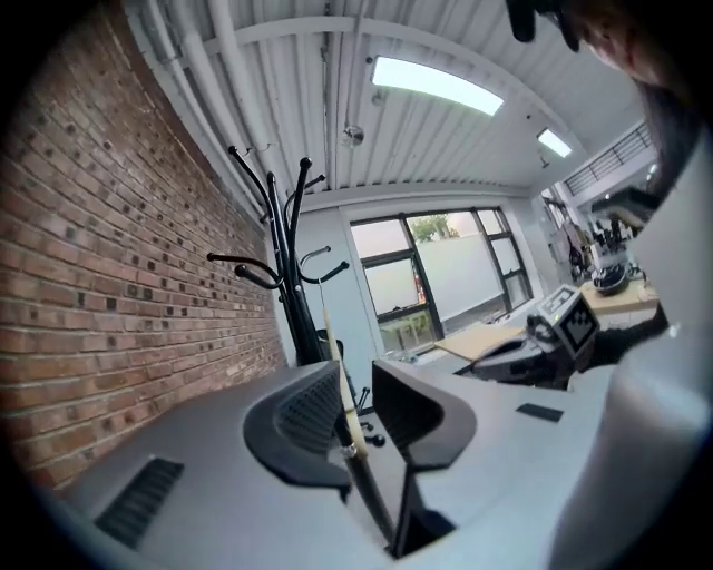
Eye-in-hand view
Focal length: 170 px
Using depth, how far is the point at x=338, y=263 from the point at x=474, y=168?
around 2.75 m
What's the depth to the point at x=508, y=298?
around 2.56 m
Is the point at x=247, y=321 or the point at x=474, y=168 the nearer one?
the point at x=247, y=321
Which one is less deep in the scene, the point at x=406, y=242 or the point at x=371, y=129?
the point at x=371, y=129
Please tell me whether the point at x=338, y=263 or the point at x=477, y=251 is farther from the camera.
the point at x=477, y=251
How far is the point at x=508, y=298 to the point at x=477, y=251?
around 1.12 m
